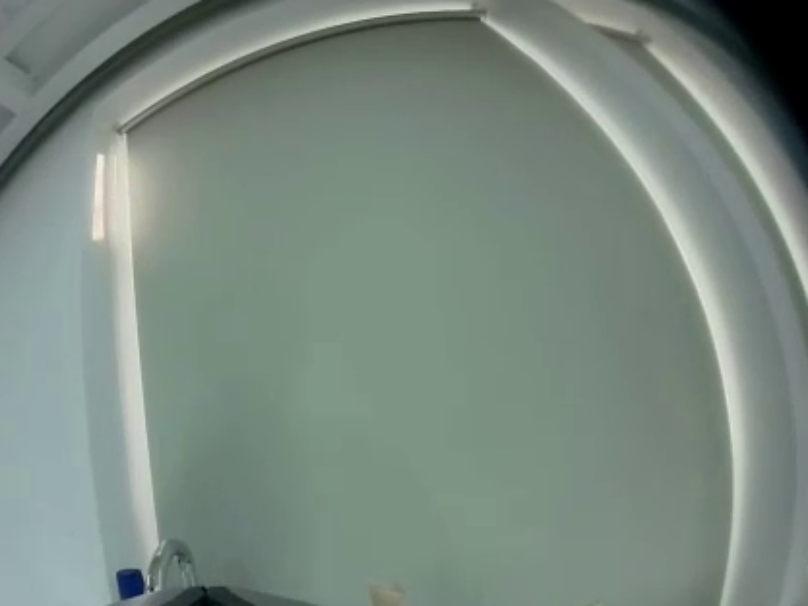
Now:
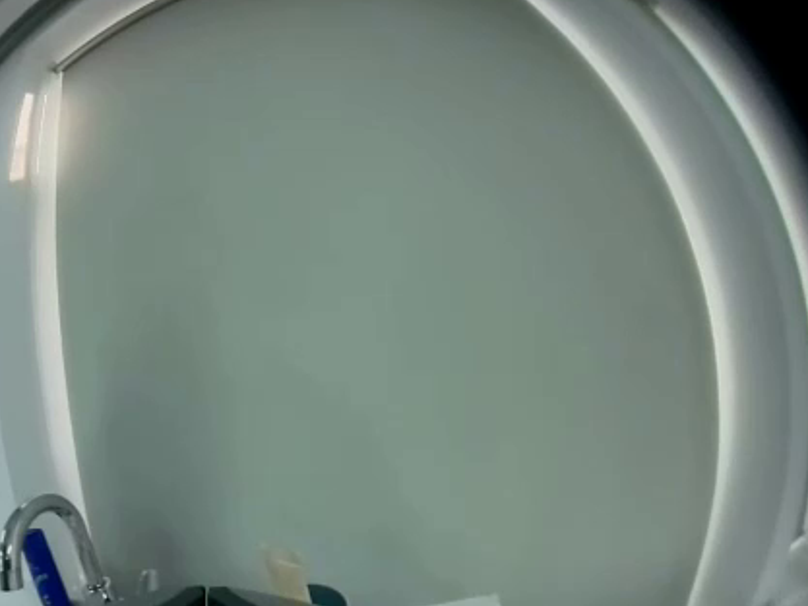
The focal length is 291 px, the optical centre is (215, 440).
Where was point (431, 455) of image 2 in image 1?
[479, 501]
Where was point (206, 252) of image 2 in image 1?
[287, 324]
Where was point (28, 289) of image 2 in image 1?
[112, 341]
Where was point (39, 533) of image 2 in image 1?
[138, 574]
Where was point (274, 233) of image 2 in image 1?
[347, 311]
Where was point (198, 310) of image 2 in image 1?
[281, 375]
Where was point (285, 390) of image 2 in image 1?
[358, 446]
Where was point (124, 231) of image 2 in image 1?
[208, 297]
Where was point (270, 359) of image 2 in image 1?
[345, 420]
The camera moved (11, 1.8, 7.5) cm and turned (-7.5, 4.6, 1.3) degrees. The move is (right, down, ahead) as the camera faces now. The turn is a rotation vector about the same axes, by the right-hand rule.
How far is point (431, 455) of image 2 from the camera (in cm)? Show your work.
Same point in image 1: (479, 501)
Lens distortion: too large to triangulate
Depth by eye: about 36.9 cm
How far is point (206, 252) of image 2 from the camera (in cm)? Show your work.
Same point in image 1: (287, 324)
Lens distortion: too large to triangulate
Depth by eye: about 45.3 cm
